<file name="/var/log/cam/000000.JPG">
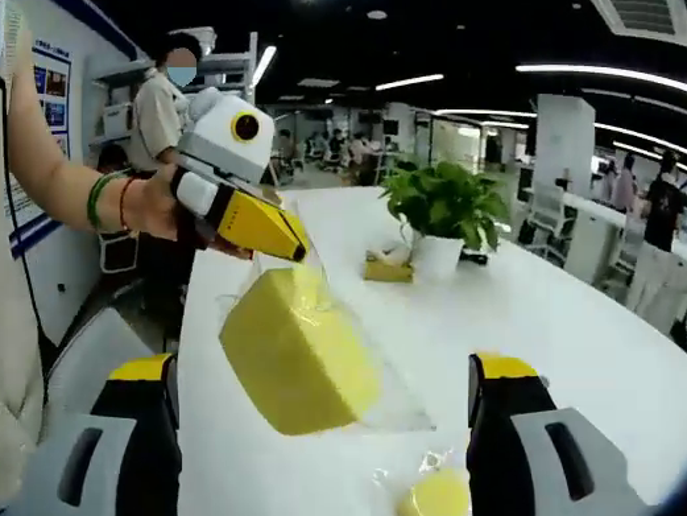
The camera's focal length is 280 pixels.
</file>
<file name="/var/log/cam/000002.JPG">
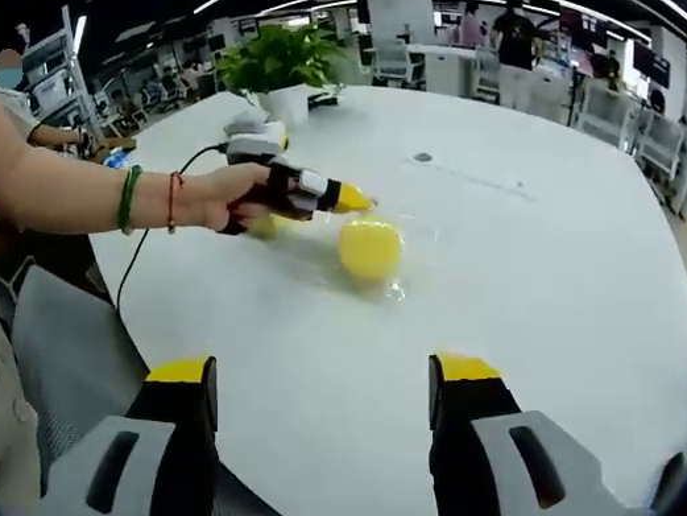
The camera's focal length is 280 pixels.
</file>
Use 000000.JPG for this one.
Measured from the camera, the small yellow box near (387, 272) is 0.73 m away.
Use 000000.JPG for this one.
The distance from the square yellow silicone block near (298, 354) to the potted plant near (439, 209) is 0.56 m.
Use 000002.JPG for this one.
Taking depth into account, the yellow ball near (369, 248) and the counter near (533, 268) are 0.23 m apart.
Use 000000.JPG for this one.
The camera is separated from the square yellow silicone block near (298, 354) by 0.13 m.
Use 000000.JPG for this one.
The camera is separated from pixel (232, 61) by 1.71 m.
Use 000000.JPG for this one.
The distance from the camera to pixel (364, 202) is 1.55 m.
